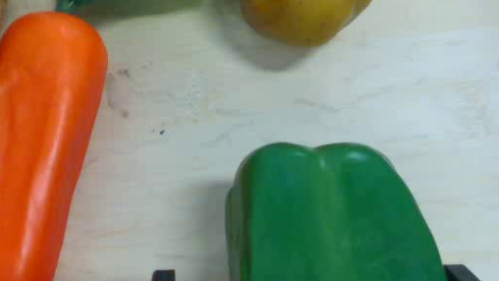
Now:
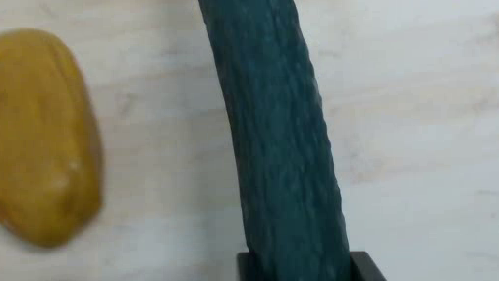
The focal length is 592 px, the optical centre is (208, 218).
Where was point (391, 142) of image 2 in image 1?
out of view
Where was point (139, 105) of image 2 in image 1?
out of view
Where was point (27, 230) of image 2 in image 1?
[302, 8]
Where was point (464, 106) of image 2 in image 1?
out of view
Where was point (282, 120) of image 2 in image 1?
out of view
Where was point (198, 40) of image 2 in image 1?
out of view
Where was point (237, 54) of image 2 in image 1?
out of view
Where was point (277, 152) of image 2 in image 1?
out of view
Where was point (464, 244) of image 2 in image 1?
out of view
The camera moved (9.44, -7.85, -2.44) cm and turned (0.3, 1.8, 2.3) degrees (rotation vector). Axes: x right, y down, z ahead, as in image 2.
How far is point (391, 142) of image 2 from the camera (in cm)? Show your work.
Match in image 1: out of view, so can't triangulate
Estimated depth ≈ 28.8 cm
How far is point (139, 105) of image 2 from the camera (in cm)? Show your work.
Match in image 1: out of view, so can't triangulate
Estimated depth ≈ 29.8 cm
